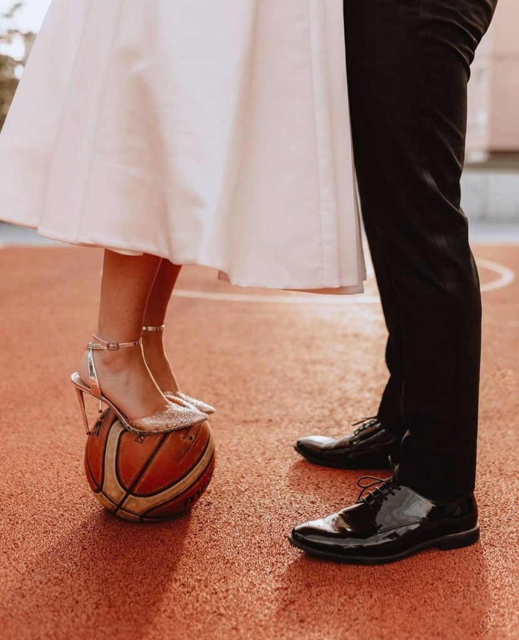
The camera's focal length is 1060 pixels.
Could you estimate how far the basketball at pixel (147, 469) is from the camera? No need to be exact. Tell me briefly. Its depth is about 6 ft.
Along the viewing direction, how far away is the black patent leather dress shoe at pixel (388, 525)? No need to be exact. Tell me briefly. Approximately 6 ft.
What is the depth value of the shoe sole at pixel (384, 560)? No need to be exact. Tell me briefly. It's 6 ft away.
